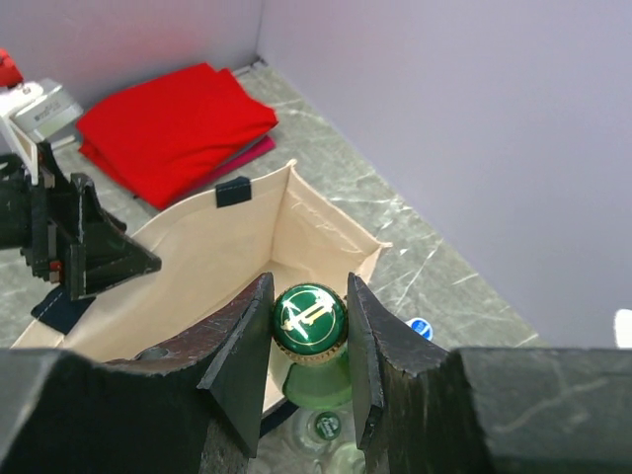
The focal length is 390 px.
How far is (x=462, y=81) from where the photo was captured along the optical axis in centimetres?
58.1

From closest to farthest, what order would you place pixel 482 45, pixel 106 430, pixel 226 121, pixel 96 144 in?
pixel 106 430, pixel 482 45, pixel 96 144, pixel 226 121

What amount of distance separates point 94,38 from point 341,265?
1.752 feet

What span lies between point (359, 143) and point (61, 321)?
614 millimetres

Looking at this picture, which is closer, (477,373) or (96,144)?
(477,373)

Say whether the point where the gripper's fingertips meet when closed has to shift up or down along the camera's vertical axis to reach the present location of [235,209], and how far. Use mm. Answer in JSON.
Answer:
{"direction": "up", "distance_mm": 45}

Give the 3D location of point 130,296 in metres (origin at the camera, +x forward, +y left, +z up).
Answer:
(0.372, 0.186, -0.060)

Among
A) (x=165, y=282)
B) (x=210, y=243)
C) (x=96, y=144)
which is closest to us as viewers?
(x=165, y=282)

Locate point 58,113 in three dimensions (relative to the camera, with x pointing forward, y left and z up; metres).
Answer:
(0.285, 0.197, 0.090)

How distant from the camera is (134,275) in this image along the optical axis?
1.172 ft

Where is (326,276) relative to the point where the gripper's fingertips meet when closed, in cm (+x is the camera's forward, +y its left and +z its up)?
(39.2, -0.9, -3.9)

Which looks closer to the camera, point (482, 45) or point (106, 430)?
point (106, 430)

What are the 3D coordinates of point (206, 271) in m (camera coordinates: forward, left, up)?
(0.505, 0.152, -0.048)

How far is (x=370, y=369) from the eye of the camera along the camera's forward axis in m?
0.032

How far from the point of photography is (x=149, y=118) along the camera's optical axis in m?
0.660

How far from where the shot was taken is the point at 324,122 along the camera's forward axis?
821mm

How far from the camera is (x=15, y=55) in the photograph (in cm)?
54.8

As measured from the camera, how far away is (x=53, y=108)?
282 mm

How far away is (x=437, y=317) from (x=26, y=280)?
25.08 inches

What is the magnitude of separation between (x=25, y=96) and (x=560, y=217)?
0.645 m

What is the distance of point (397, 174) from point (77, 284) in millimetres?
590

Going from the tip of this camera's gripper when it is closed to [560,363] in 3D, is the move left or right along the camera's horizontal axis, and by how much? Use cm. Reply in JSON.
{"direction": "right", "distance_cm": 2.6}

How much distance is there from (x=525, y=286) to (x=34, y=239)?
0.698 m

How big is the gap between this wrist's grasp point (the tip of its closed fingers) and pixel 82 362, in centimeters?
11.7

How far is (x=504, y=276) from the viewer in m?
0.697

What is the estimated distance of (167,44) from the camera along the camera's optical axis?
71.0cm

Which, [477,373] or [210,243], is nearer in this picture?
[477,373]
